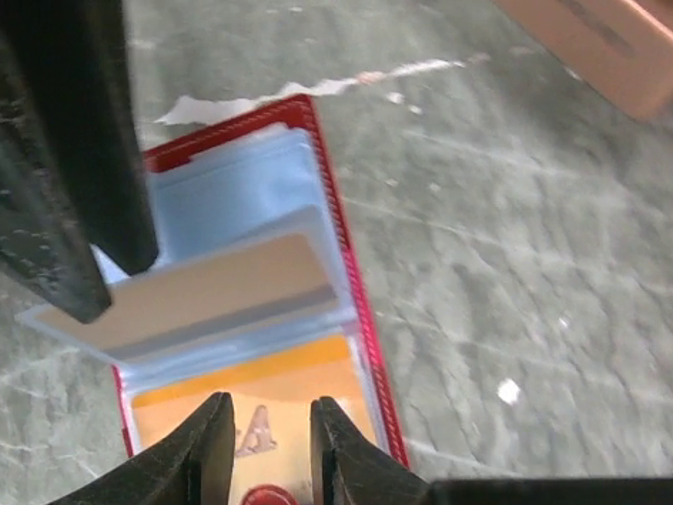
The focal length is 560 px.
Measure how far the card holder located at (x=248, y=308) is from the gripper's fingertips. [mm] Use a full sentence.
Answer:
The distance separating the card holder located at (x=248, y=308) from the fingertips is 49 mm.
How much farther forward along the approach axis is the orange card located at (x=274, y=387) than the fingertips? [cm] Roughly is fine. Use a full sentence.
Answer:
To be level with the orange card located at (x=274, y=387), the gripper must still advance 3 cm.
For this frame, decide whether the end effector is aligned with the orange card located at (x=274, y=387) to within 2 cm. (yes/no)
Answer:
No.
